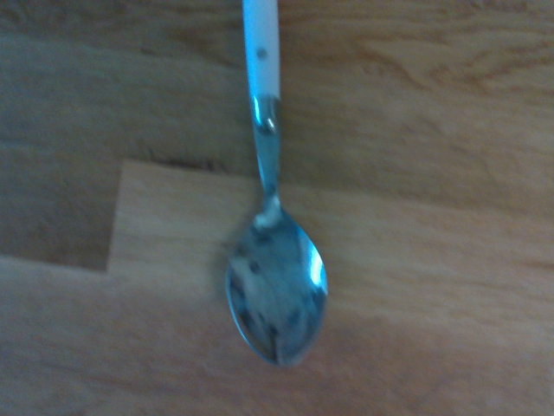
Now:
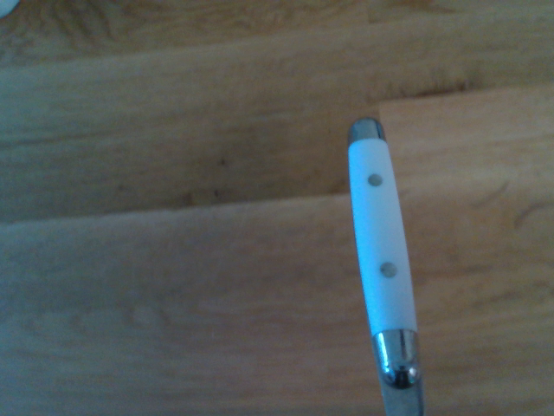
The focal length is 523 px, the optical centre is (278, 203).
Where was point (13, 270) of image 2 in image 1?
out of view
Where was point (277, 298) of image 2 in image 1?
out of view
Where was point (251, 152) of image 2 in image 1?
out of view
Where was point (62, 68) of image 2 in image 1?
out of view
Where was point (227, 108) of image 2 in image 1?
out of view
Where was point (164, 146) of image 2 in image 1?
out of view
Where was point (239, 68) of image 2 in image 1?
out of view
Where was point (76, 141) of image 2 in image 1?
out of view
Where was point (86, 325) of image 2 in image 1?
out of view
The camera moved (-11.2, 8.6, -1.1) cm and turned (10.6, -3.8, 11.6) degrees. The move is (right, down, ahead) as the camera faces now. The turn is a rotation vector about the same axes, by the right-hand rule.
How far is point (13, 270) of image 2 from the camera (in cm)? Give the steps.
Same point in image 1: out of view, so can't triangulate
Depth ≈ 27.0 cm
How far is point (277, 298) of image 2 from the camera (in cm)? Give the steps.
Same point in image 1: out of view, so can't triangulate
Depth ≈ 24.3 cm
